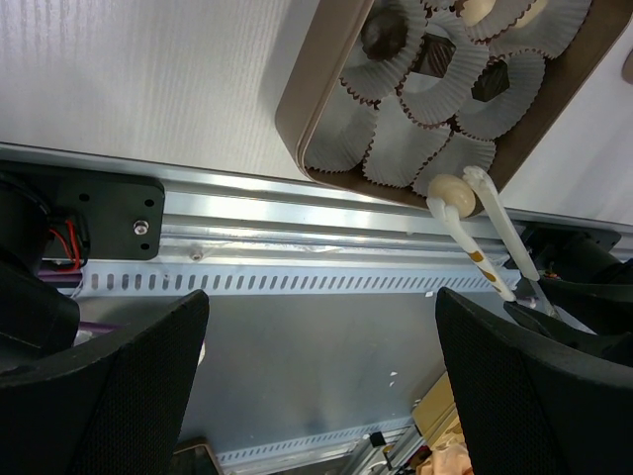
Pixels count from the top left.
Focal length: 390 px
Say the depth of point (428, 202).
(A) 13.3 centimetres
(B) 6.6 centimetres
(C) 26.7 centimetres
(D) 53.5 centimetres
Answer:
(C)
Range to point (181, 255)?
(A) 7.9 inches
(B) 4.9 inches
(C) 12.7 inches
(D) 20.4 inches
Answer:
(C)
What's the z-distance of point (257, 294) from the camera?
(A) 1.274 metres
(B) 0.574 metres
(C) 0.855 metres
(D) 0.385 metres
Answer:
(D)
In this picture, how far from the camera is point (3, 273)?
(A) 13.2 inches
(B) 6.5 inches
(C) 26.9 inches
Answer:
(B)
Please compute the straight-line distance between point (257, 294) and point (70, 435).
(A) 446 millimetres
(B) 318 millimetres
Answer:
(B)
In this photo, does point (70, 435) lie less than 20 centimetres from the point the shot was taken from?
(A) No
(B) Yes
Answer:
(B)
